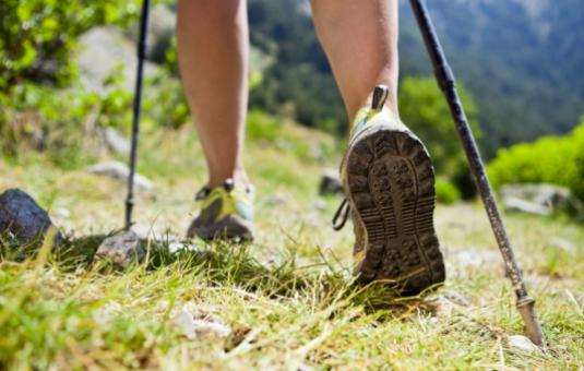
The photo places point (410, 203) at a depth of ninety centimetres.
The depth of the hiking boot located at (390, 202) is ninety centimetres.
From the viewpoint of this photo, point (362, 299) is ninety centimetres away.
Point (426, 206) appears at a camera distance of ninety centimetres.
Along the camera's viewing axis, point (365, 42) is ninety-three centimetres out.
